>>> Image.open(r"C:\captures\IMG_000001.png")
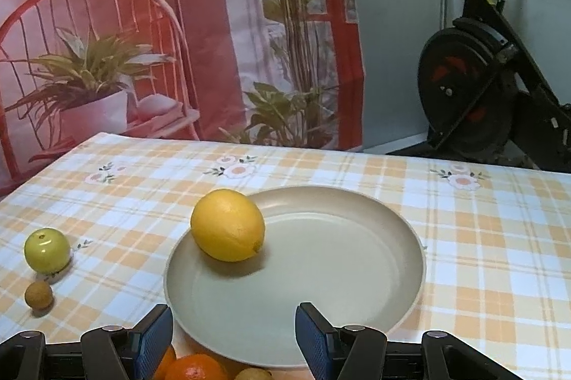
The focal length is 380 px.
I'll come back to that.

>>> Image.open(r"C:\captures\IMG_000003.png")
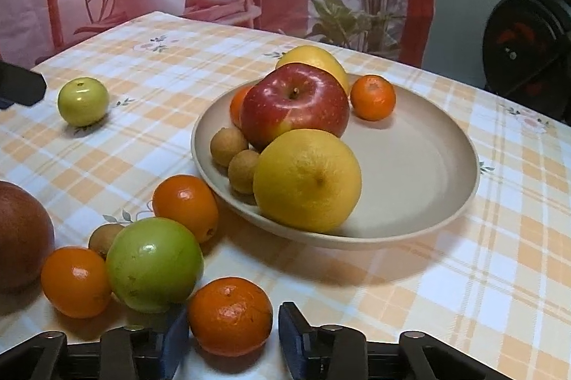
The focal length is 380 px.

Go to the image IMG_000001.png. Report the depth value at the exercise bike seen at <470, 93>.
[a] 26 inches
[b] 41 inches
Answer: [b]
